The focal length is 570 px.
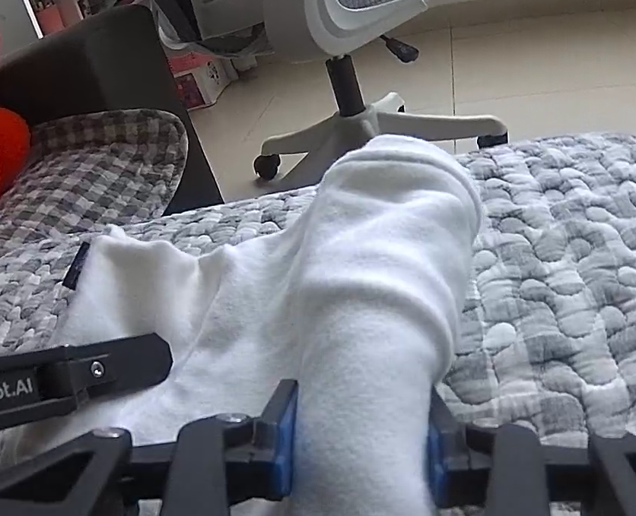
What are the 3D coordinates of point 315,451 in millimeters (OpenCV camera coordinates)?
(-1, 39, 110)

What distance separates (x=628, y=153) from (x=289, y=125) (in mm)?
1345

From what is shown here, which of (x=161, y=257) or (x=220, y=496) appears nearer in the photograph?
(x=220, y=496)

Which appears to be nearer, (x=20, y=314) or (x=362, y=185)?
(x=362, y=185)

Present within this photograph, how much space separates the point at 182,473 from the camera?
7.6cm

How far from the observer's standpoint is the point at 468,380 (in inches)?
8.15

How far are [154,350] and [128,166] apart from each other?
0.537 metres

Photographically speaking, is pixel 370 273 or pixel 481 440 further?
pixel 370 273

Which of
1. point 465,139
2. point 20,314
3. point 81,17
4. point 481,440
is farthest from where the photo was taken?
point 81,17

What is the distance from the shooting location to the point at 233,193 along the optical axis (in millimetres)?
1334

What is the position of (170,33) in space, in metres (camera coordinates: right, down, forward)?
(-0.255, -0.379, 0.887)

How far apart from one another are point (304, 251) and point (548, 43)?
1.761 meters

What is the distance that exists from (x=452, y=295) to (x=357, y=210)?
0.042 metres

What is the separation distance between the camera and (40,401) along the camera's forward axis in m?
0.134

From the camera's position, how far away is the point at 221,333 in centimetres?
17.9

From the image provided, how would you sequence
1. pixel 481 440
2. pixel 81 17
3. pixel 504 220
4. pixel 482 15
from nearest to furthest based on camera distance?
1. pixel 481 440
2. pixel 504 220
3. pixel 81 17
4. pixel 482 15

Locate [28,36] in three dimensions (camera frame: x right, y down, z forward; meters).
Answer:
(-0.671, -0.506, 1.107)

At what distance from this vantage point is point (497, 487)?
0.238 feet

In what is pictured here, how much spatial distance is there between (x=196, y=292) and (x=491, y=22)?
2.049m

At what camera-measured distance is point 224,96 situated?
200.8 centimetres

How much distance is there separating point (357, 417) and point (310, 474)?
0.015 metres

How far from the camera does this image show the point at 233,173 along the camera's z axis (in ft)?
4.668

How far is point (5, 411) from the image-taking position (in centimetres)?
12.3
